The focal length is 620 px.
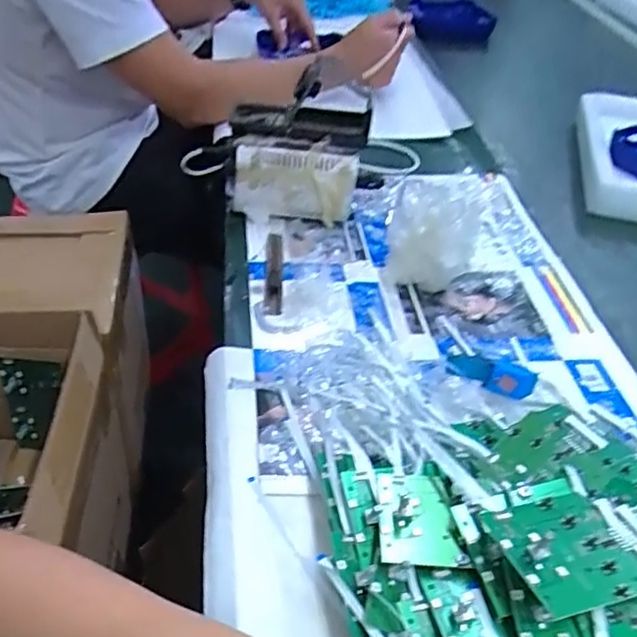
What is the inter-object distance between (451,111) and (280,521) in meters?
1.041

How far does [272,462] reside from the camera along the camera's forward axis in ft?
1.633

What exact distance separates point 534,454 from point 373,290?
30.3 centimetres

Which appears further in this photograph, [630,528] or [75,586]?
[630,528]

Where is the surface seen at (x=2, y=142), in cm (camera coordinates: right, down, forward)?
(-57.9, -30.9, 116.9)

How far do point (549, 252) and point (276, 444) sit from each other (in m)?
0.474

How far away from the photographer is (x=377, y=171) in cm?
92.8

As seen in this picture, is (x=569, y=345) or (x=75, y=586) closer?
(x=75, y=586)

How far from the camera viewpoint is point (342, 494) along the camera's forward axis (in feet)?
1.427

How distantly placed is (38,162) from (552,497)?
3.481ft

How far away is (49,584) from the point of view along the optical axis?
269mm

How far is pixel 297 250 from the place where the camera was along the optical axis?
2.526 feet

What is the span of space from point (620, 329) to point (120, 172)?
2.786 ft

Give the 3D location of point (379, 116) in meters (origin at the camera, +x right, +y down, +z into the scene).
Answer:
(0.101, -0.335, 1.188)

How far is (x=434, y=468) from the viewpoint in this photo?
1.461ft

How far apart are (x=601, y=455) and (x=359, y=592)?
236 mm

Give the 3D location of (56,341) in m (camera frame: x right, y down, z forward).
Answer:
(-0.317, 0.031, 0.734)

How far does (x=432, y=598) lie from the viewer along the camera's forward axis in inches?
14.59

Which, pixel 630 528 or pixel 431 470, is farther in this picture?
pixel 431 470

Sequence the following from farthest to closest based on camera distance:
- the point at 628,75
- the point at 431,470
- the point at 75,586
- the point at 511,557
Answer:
the point at 628,75 > the point at 431,470 > the point at 511,557 > the point at 75,586

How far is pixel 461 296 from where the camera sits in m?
0.728

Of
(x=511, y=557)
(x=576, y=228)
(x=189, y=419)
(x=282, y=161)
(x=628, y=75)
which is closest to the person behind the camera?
(x=511, y=557)

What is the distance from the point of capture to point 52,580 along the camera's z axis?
271mm
